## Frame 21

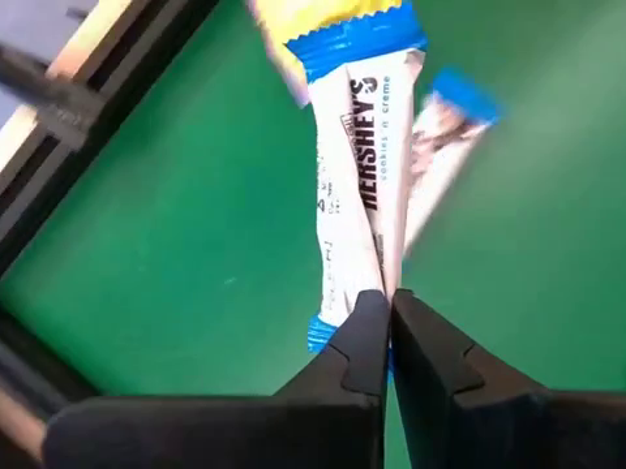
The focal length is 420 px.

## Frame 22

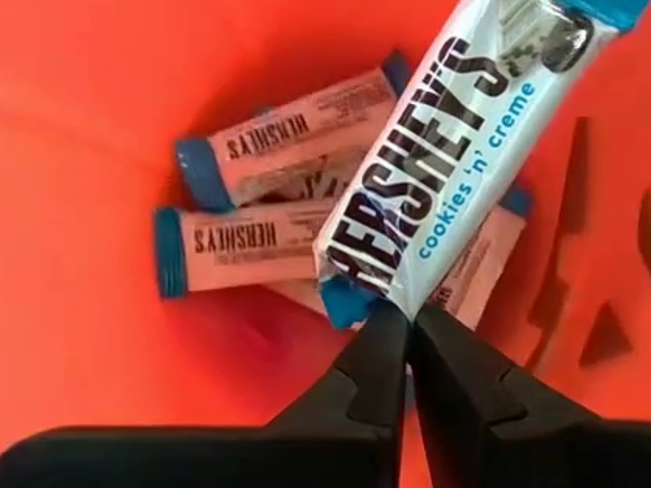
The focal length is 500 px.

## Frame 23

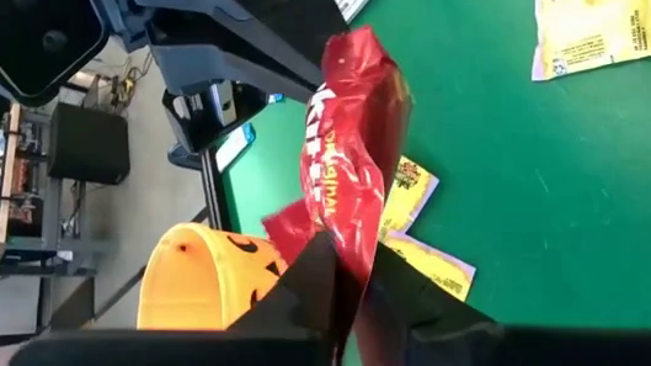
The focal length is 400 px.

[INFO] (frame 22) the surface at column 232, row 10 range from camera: 15.1 centimetres
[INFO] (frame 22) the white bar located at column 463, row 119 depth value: 9.2 centimetres
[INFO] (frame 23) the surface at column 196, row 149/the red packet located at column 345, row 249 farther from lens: the surface at column 196, row 149
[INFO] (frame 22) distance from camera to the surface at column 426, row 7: 15.2 centimetres
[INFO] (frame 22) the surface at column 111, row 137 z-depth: 14.8 centimetres
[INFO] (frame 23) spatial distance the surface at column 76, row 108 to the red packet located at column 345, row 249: 415.7 centimetres
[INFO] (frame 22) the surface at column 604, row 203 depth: 14.7 centimetres
